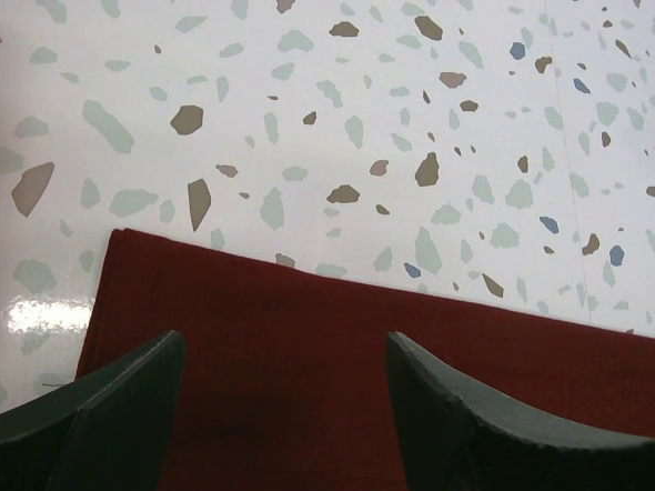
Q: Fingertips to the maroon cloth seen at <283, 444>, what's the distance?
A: 3.0 inches.
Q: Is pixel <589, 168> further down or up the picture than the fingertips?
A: Up.
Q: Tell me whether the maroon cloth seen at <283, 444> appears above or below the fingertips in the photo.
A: Below.
